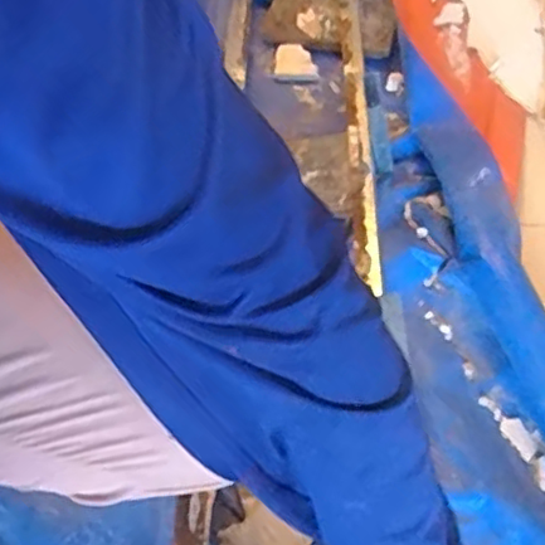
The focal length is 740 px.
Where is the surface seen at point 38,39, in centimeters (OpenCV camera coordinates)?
(-6.9, -7.0, 22.9)

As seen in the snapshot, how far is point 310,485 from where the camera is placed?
0.398m

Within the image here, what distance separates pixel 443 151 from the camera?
0.801 metres

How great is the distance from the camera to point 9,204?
1.012 feet

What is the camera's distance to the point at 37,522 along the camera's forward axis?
2.253 ft

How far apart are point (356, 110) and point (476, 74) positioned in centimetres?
20.6

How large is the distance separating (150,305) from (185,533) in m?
0.354

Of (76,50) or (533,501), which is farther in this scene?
(533,501)

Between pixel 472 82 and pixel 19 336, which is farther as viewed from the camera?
pixel 472 82

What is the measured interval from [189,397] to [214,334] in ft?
0.188

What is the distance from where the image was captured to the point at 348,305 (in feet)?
1.067

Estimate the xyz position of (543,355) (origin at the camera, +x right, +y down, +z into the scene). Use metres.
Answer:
(0.258, 0.079, 0.677)

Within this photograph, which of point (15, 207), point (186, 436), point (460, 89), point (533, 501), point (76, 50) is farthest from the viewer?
point (460, 89)

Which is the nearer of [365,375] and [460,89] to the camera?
[365,375]

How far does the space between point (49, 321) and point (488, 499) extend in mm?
463

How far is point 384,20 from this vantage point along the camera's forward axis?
0.986 m

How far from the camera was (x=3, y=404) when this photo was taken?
39.7cm

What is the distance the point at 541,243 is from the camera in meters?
0.840

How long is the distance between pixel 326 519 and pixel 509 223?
46.6 centimetres

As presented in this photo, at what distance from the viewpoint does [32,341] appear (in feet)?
1.286

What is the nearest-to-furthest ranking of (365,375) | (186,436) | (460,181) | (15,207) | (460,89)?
(15,207) → (365,375) → (186,436) → (460,181) → (460,89)

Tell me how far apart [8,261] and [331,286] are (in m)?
0.180

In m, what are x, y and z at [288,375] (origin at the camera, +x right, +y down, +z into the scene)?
(0.008, 0.047, 0.337)
